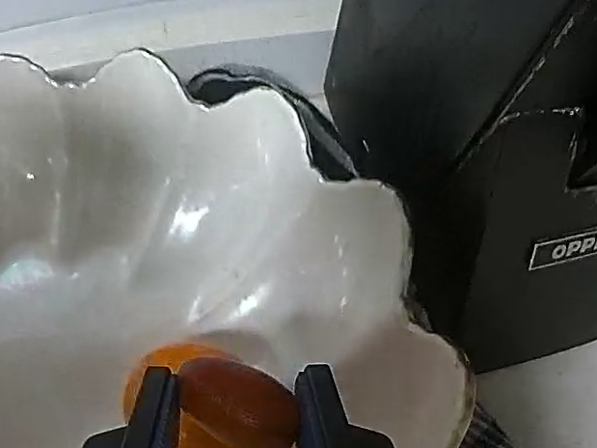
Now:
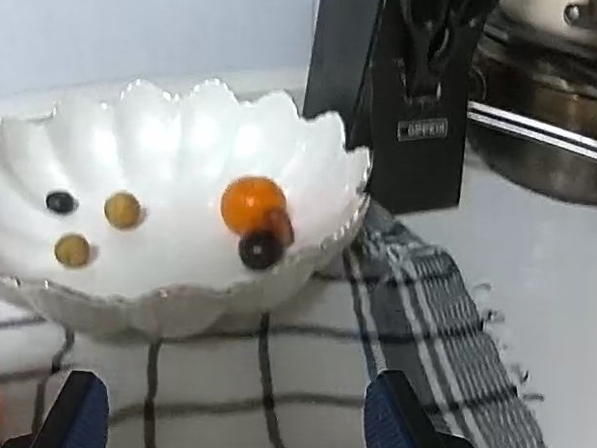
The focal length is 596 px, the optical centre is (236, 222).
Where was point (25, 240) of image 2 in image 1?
out of view
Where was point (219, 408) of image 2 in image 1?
out of view
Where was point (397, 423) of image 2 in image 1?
on the gripper
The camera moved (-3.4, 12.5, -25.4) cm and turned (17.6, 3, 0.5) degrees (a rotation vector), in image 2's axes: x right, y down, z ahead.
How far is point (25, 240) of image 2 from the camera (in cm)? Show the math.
Same point in image 1: out of view, so can't triangulate
Depth ~ 40.1 cm
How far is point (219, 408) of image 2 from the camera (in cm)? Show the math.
Same point in image 1: out of view, so can't triangulate
Depth ~ 29.4 cm
